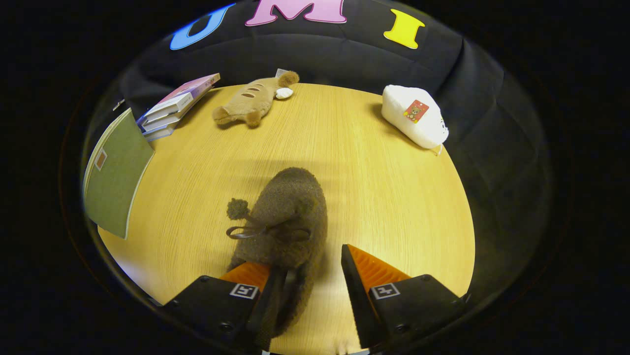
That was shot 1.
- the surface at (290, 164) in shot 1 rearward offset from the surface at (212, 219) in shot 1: 60 mm.
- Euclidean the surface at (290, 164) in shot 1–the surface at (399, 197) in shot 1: 191 mm.
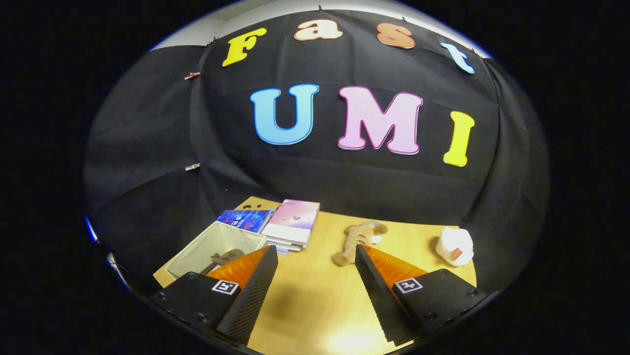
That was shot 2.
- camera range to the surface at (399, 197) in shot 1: 244 mm.
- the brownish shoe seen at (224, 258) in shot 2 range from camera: 370 mm.
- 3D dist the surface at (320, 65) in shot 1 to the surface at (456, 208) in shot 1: 641 mm.
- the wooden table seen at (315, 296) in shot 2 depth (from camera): 348 mm.
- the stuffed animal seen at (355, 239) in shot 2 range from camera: 492 mm.
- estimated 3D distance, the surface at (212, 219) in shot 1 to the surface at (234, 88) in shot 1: 528 mm.
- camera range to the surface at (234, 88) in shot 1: 421 mm.
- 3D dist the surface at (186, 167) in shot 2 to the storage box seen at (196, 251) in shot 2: 740 mm.
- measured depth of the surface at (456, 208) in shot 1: 244 mm.
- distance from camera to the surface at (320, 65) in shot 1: 427 mm.
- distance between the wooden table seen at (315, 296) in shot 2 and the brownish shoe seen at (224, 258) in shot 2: 293 mm.
